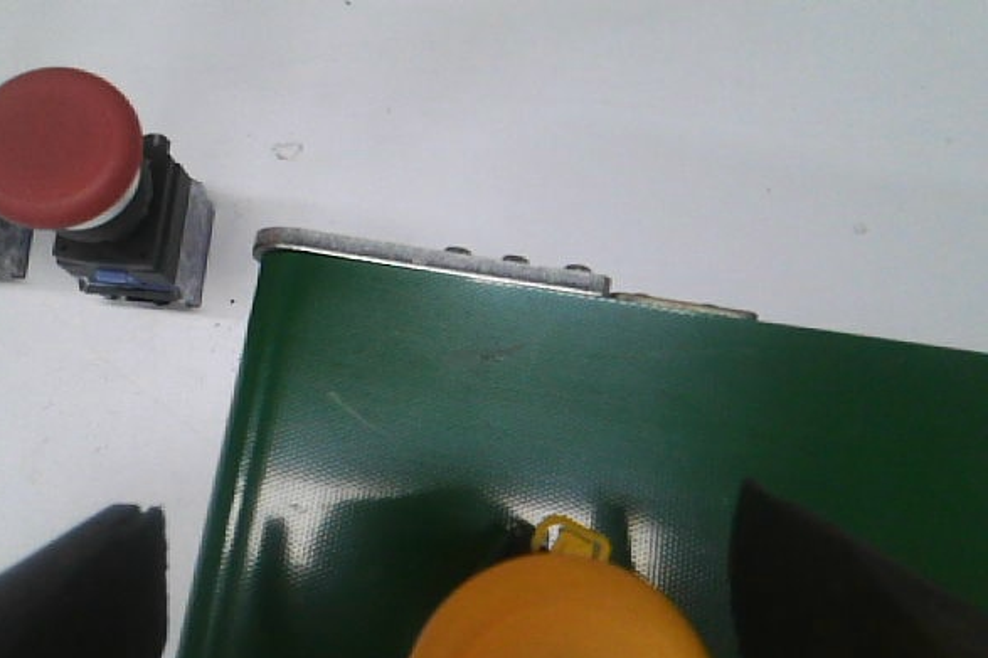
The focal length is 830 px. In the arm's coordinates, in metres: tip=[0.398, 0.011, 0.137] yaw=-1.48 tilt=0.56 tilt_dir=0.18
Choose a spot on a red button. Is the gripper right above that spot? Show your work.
Red button: at (54, 142)
Going straight down, the gripper lands at: (447, 605)
Gap right in the image ~ -0.090 m
Gap up in the image ~ 0.092 m
Image right, in the arm's axes = (cos(yaw), sin(yaw)) = (cos(-1.48), sin(-1.48)) = (0.091, -0.996)
Image up, in the arm's axes = (-sin(yaw), cos(yaw)) = (0.996, 0.091)
Move = gap right * image right + gap up * image up = -0.090 * (0.091, -0.996) + 0.092 * (0.996, 0.091) = (0.083, 0.098) m
Target = tip + move = (0.398, 0.011) + (0.083, 0.098) = (0.481, 0.109) m
Distance to move = sqrt(0.083**2 + 0.098**2) = 0.128 m
Lined up (within 0.02 m)? 0.128 >= 0.02, so no
